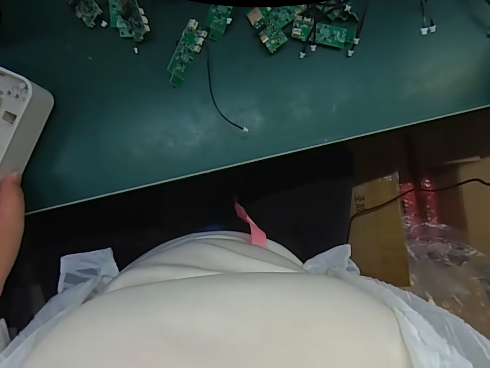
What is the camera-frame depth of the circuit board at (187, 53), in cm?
33.7
